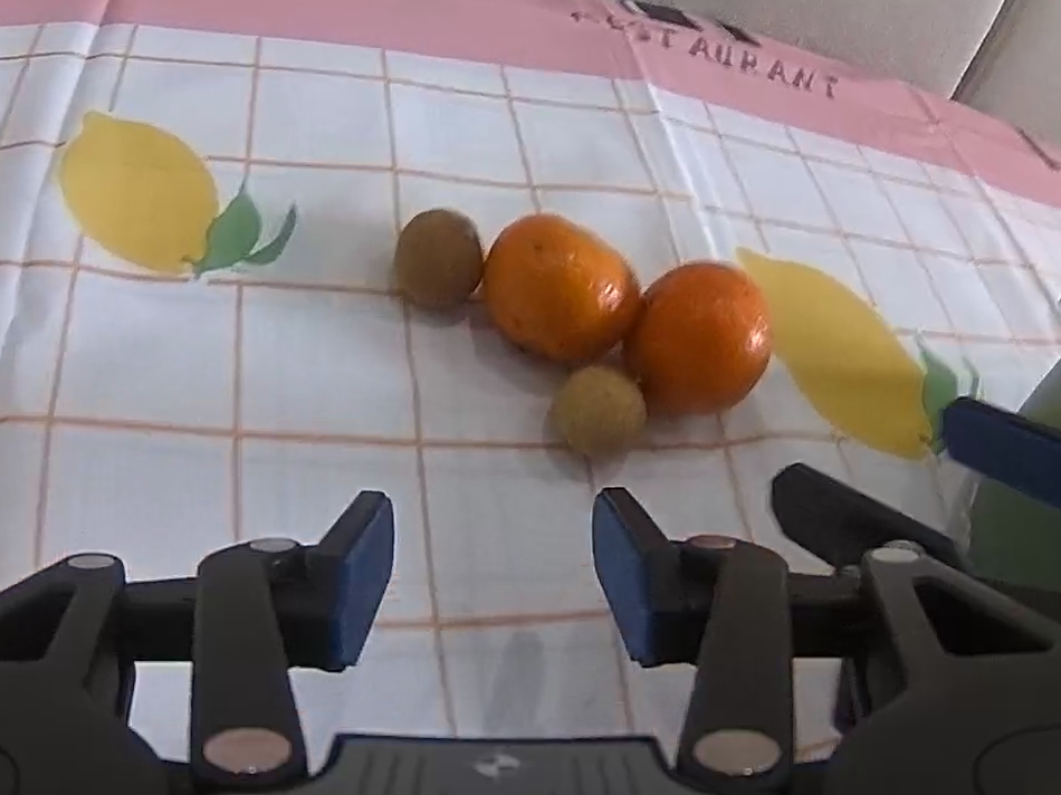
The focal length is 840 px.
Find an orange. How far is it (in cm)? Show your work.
Position in the image: (561, 294)
Endpoints: (488, 256), (630, 326)
Apparent size = sqrt((630 - 488)**2 + (326 - 256)**2) = 158 px
Actual size ~ 4.5 cm
Distance from the camera = focal length * actual size / apparent size = 840 * 4.5 / 158 = 23.9 cm
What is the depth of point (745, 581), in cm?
9.4
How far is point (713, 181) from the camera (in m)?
0.334
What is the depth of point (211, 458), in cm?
20.5
